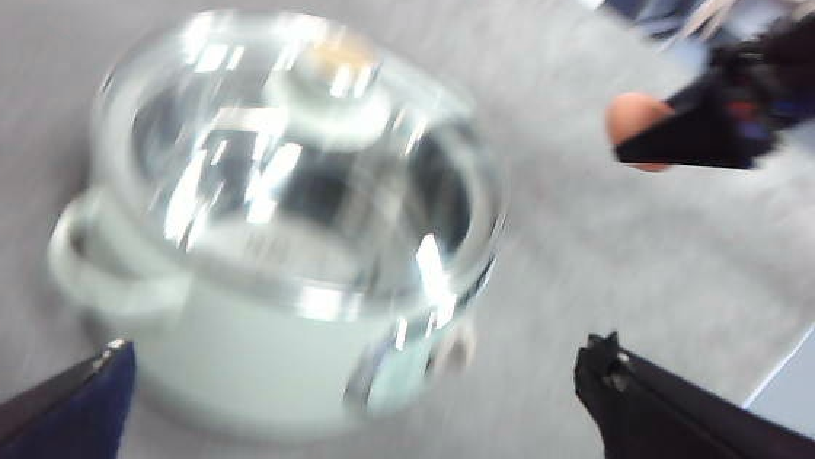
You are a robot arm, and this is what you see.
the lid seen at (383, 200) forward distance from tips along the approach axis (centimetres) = 35.4
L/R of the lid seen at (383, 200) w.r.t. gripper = right
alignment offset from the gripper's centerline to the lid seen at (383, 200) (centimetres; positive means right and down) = 1.7, 8.2
